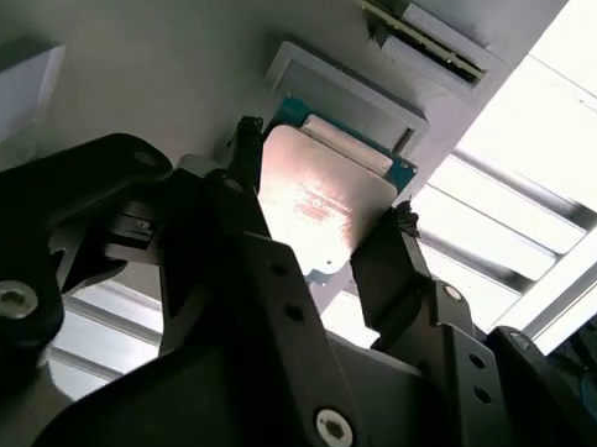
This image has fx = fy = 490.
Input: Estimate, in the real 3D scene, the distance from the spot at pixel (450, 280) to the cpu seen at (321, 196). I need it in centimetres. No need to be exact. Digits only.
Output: 11
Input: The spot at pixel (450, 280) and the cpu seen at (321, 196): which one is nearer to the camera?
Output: cpu seen at (321, 196)
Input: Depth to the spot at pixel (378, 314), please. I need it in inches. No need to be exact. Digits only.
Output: 5
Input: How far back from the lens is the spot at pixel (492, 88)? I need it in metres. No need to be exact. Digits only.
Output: 0.17
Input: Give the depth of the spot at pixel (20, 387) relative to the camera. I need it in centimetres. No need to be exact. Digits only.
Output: 6
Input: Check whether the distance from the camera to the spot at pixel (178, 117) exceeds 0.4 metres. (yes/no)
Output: no
